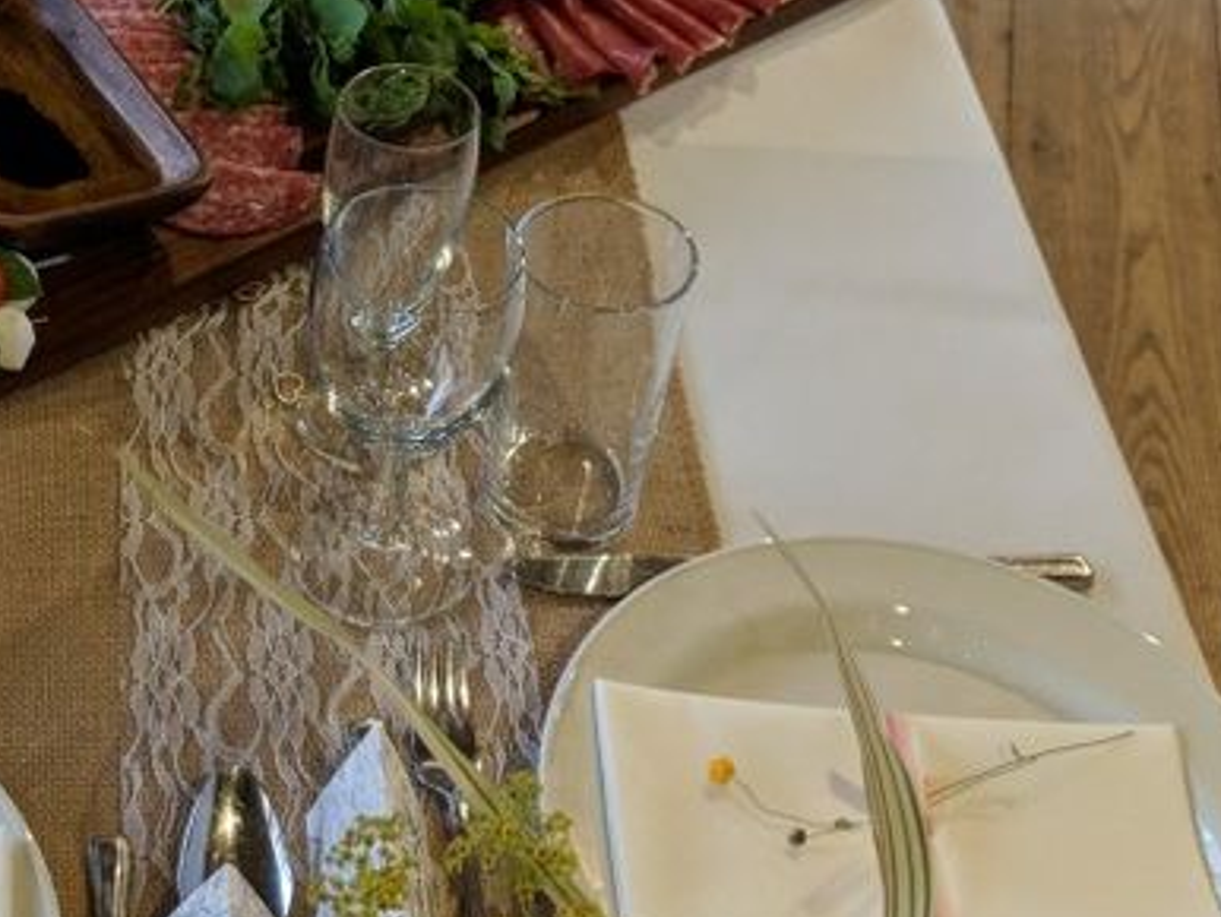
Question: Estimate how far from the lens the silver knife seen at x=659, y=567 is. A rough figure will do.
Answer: 1090 mm.

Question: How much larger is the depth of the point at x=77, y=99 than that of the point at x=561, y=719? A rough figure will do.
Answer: 183 mm.

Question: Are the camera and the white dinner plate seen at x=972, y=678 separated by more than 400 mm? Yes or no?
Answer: Yes.

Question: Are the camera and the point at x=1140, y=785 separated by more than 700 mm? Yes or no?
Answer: Yes.

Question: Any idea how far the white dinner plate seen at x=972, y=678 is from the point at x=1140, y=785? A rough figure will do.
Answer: 68 mm.

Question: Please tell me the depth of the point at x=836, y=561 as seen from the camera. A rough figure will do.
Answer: 1085 mm.

